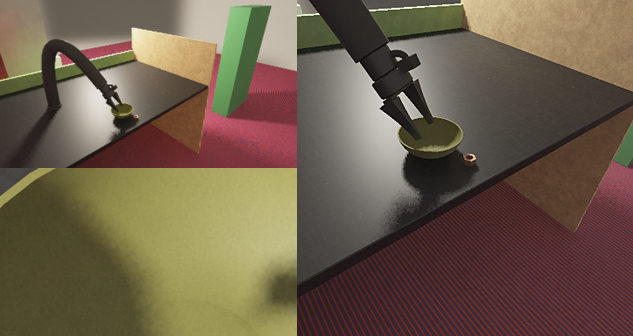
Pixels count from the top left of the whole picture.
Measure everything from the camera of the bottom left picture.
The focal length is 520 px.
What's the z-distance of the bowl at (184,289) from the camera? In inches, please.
7.3
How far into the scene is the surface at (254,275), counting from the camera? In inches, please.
7.2
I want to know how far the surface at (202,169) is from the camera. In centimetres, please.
17.6
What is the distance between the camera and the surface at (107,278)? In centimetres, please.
18.3
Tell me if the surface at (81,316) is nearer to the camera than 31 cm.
Yes
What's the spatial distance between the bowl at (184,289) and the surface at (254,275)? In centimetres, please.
2.5
